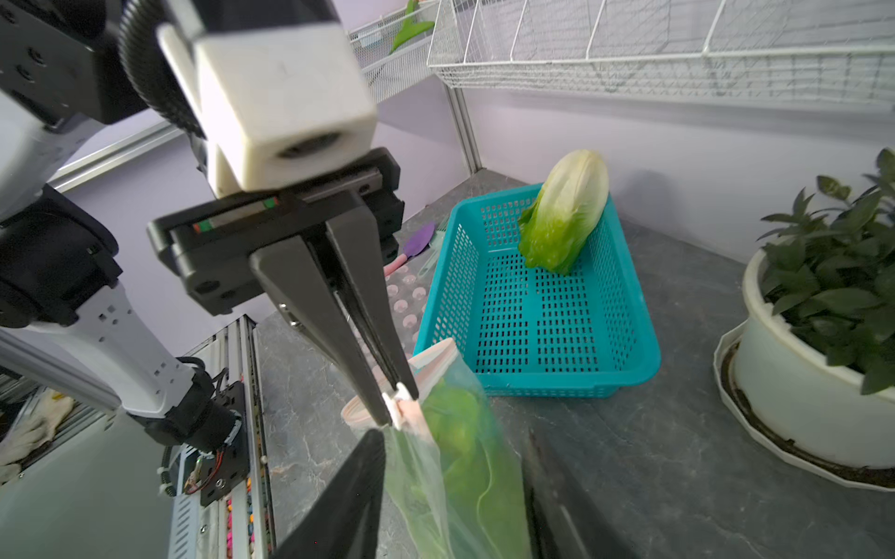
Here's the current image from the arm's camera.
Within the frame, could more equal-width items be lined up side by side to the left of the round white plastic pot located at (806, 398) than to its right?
yes
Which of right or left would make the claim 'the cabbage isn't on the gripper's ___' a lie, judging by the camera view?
right
